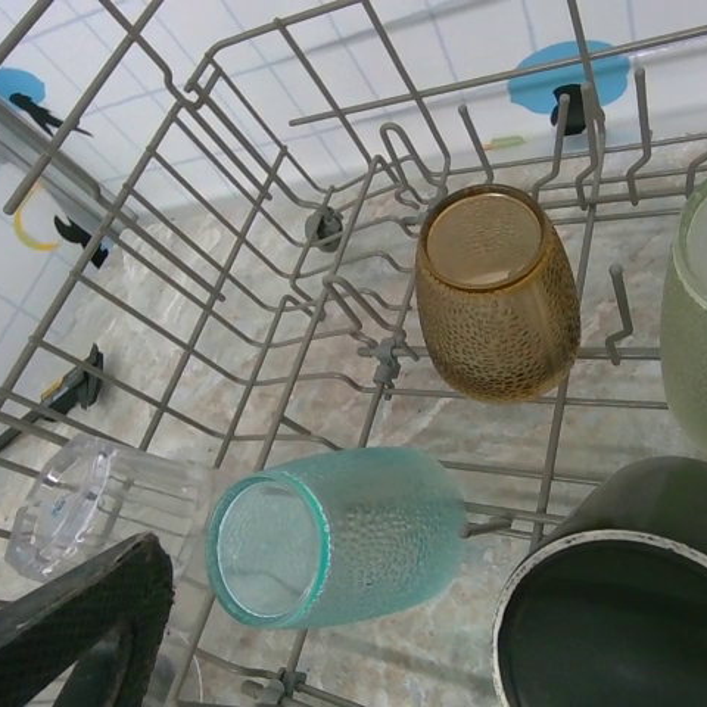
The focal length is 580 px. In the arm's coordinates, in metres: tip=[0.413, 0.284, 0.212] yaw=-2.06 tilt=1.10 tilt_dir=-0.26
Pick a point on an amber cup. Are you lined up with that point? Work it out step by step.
Amber cup: pixel (495, 286)
Where the gripper would land if it went straight down: (567, 633)
Error right in the picture ≈ -0.006 m
Error up in the picture ≈ 0.109 m
Picture right, in the arm's axes = (cos(yaw), sin(yaw)) = (cos(-2.06), sin(-2.06)) = (-0.470, -0.883)
Picture up, in the arm's axes = (-sin(yaw), cos(yaw)) = (0.883, -0.470)
Move = error right × picture right + error up × picture up = -0.006 × (-0.470, -0.883) + 0.109 × (0.883, -0.470) = (0.099, -0.046) m
New position = tip + move = (0.413, 0.284) + (0.099, -0.046) = (0.512, 0.238) m
Length of the move = √(0.099² + (-0.046)²) = 0.109 m
Lined up (within 0.02 m)? 0.109 ≥ 0.02, so no
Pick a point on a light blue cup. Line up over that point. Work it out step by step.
Light blue cup: pixel (332, 538)
Where the gripper would land if it went straight down: (567, 633)
Error right in the picture ≈ -0.075 m
Error up in the picture ≈ 0.034 m
Picture right, in the arm's axes = (cos(yaw), sin(yaw)) = (cos(-2.06), sin(-2.06)) = (-0.470, -0.883)
Picture up, in the arm's axes = (-sin(yaw), cos(yaw)) = (0.883, -0.470)
Move = error right × picture right + error up × picture up = -0.075 × (-0.470, -0.883) + 0.034 × (0.883, -0.470) = (0.065, 0.050) m
New position = tip + move = (0.413, 0.284) + (0.065, 0.050) = (0.478, 0.334) m
Length of the move = √(0.065² + 0.050²) = 0.082 m
Lined up already (within 0.02 m)? 0.082 ≥ 0.02, so no
